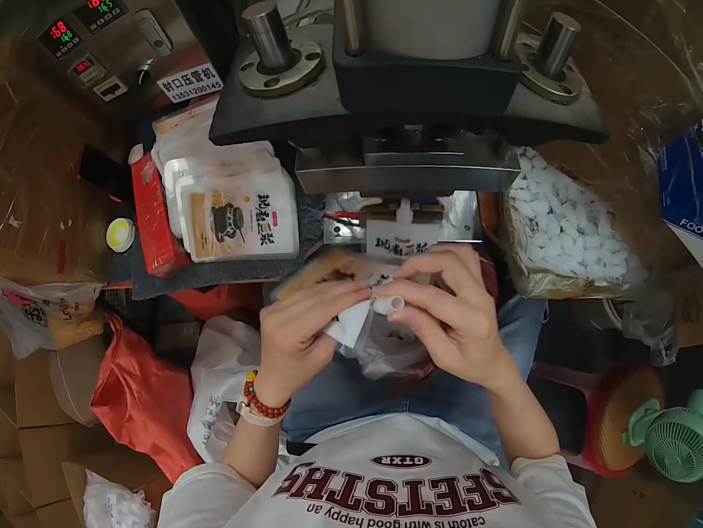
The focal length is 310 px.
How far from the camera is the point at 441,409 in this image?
0.493 meters

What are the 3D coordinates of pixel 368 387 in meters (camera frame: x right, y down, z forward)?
(0.030, 0.220, 0.531)

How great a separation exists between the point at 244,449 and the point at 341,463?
0.125 meters

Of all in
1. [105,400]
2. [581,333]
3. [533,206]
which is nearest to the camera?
[533,206]

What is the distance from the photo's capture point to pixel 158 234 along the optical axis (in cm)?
40.7

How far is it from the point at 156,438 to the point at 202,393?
7.94 inches

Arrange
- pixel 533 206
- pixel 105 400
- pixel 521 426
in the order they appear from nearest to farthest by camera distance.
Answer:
pixel 521 426 < pixel 533 206 < pixel 105 400

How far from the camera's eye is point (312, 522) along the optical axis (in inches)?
7.21

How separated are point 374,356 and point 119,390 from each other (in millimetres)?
620

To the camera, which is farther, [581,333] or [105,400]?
[581,333]

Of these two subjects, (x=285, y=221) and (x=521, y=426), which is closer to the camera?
(x=521, y=426)

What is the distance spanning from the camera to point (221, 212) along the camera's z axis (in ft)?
1.397

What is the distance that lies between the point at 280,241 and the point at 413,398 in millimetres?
360

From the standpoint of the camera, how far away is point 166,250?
0.397 metres

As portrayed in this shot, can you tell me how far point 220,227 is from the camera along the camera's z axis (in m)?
0.431

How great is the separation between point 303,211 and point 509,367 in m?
0.337

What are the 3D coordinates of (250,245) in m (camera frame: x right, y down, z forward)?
(-0.144, -0.028, 0.433)

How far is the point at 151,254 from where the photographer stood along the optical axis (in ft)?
1.303

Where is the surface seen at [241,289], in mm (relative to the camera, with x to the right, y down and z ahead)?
(-284, 62, 773)

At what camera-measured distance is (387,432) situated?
337 millimetres

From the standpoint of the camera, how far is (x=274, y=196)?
416 millimetres

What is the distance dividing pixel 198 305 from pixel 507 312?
2.160 feet
